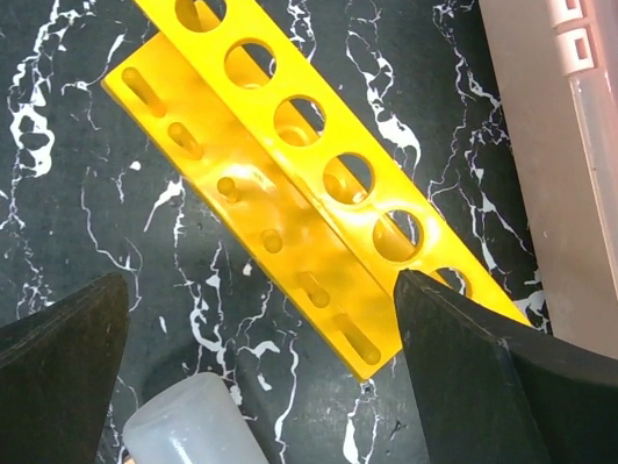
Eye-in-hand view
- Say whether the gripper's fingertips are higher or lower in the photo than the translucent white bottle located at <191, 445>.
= higher
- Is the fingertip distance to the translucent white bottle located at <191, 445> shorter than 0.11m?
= nope
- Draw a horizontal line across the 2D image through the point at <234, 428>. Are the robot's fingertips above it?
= yep
